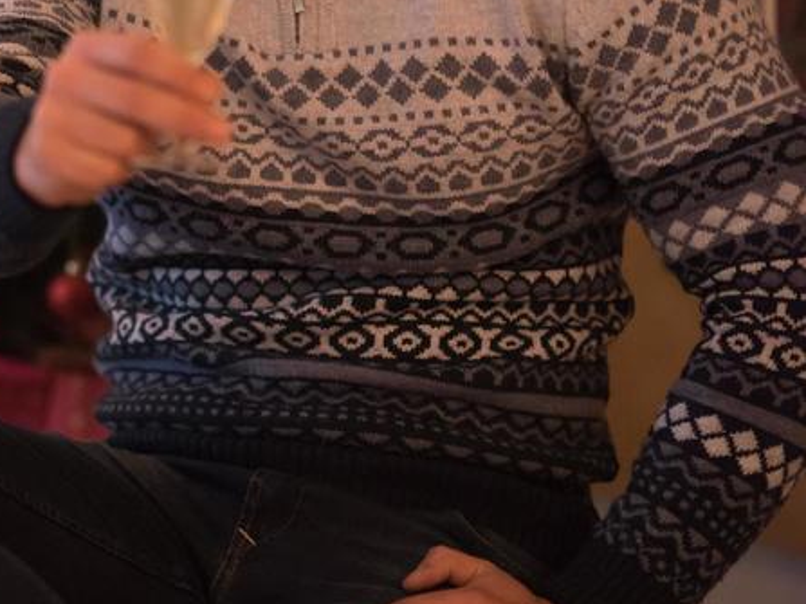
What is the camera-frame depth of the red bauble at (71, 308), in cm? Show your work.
Opposite edges: (60, 272), (88, 339)
True size across the line of sight ≈ 8.6 cm
Size in pixels = √((88 − 60)² + (339 − 272)²) = 73 px
Focal length ≈ 2540 px
Distance from the camera = focal length × true size / size in pixels = 2540 × 8.6 / 73 = 299.2 cm
